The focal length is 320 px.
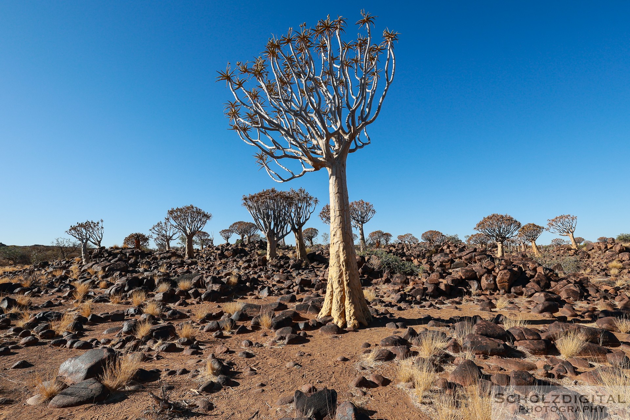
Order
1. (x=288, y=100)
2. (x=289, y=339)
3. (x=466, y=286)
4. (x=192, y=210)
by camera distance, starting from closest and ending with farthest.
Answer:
(x=289, y=339) < (x=288, y=100) < (x=466, y=286) < (x=192, y=210)

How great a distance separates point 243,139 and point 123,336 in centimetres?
591

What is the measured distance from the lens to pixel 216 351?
6.43 meters

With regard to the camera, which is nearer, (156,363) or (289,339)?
(156,363)

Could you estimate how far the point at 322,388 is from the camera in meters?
4.48

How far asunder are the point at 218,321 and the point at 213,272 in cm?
835

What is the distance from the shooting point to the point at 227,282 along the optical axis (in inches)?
534

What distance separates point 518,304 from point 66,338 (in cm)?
1233

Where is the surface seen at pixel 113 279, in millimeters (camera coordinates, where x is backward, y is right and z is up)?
(-14820, -9468, -3243)

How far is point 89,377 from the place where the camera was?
4852 millimetres

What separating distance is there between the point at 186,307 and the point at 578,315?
11.6m

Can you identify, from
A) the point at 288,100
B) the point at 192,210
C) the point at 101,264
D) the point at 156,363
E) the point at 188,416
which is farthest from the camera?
the point at 192,210

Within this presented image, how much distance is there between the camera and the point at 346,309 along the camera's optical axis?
7.88 metres

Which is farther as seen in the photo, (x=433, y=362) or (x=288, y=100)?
(x=288, y=100)

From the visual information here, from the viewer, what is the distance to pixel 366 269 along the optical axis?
14.5 m

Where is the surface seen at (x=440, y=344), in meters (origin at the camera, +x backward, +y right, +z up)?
(-5.79, 2.31, -2.46)

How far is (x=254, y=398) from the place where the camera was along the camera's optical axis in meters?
4.41

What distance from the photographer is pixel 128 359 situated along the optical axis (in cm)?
523

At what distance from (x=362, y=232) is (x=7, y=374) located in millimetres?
28966

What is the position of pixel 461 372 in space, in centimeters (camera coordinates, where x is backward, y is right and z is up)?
(-457, 212, -235)

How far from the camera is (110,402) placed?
427cm

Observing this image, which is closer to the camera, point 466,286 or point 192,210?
point 466,286

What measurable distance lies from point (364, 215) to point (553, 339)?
1059 inches
